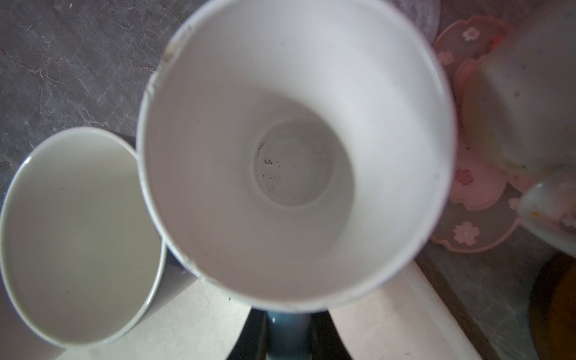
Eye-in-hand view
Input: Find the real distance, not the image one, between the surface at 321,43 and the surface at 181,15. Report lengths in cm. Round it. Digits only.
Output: 20
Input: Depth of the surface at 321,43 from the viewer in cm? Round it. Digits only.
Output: 6
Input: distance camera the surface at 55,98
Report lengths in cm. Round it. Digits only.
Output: 21
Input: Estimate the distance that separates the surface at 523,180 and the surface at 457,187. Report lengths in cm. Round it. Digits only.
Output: 4
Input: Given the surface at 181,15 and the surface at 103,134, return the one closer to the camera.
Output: surface at 103,134
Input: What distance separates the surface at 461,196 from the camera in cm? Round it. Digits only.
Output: 14
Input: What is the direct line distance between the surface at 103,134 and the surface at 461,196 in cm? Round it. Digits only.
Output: 21
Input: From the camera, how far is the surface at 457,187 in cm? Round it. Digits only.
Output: 14
